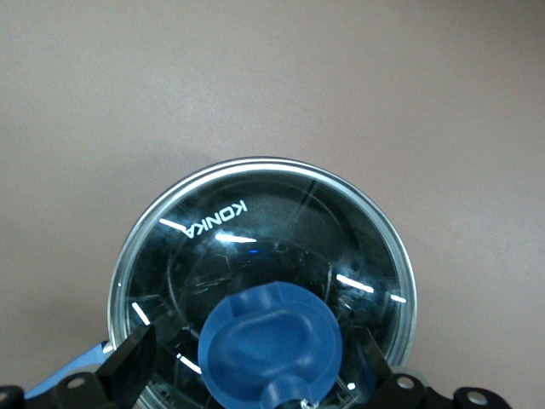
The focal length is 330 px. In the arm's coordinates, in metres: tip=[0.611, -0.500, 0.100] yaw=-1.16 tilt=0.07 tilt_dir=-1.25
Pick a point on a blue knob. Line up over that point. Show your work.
Blue knob: at (272, 344)
Going straight down, the gripper lands at: (254, 333)
Error right in the picture ≈ 0.007 m
Error up in the picture ≈ 0.009 m, ignoring height (the point only appears below the landing spot because of the viewpoint)
Picture right, in the arm's axes = (cos(yaw), sin(yaw)) = (cos(-1.16), sin(-1.16)) = (0.399, -0.917)
Picture up, in the arm's axes = (-sin(yaw), cos(yaw)) = (0.917, 0.399)
Move = error right × picture right + error up × picture up = 0.007 × (0.399, -0.917) + 0.009 × (0.917, 0.399) = (0.011, -0.003) m
New position = tip + move = (0.611, -0.500) + (0.011, -0.003) = (0.622, -0.503) m
Distance to move = √(0.011² + (-0.003)²) = 0.011 m
Lined up to begin with (within 0.02 m)? 0.011 < 0.02, so yes
